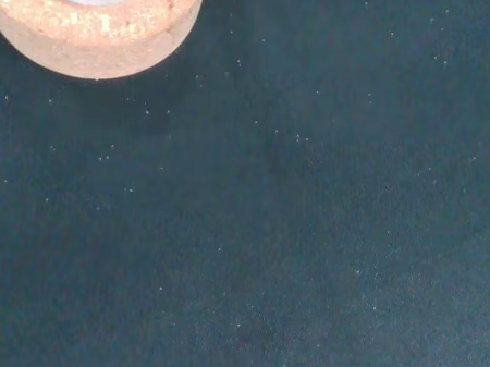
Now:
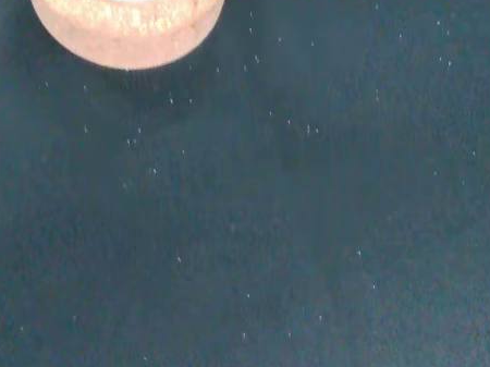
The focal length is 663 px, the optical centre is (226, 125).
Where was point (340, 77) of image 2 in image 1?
[329, 81]
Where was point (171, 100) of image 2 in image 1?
[147, 112]
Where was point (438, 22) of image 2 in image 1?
[430, 18]
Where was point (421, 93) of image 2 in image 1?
[416, 95]
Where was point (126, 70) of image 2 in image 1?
[96, 80]
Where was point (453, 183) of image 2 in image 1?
[454, 191]
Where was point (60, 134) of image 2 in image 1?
[24, 153]
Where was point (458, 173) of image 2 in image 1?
[459, 181]
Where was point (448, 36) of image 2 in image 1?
[441, 33]
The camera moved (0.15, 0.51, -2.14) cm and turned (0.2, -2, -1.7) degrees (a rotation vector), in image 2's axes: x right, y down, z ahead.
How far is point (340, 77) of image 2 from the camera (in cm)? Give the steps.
Match in image 1: (329, 81)
Lens distortion: small
Without the rotation = (329, 81) rotated by (-0.2, 2, 1.7) degrees = (354, 87)
Parallax in x = 354 - 340 = 14 px
Pixels from centre = 354 - 226 = 128 px
Depth = (focal length * move right - pixels from centre * move ahead) / parallax = (663 * 0.15 - 128 * (-2.14)) / 14 = (99.45 - (-273.92)) / 14 = 373.37 / 14 = 26.7 cm
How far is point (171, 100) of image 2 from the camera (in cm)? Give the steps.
Match in image 1: (147, 112)
Lens distortion: small
Without the rotation = (147, 112) rotated by (-0.2, 2, 1.7) degrees = (171, 112)
Parallax in y = 112 - 100 = 12 px
Pixels from centre = 112 - 125 = -13 px
Depth = (focal length * move down - pixels from centre * move ahead) / parallax = (663 * 0.51 - (-13) * (-2.14)) / 12 = (338.13 - 27.82) / 12 = 310.31 / 12 = 25.9 cm
